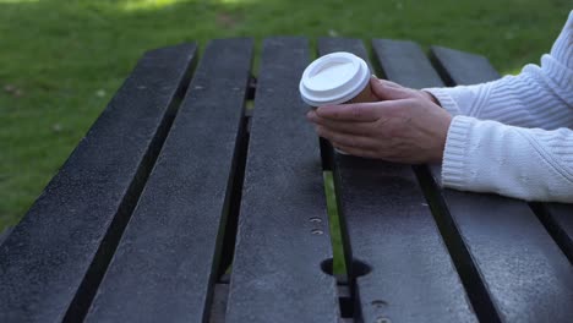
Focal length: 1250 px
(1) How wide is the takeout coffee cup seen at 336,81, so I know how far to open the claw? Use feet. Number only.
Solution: 0.3
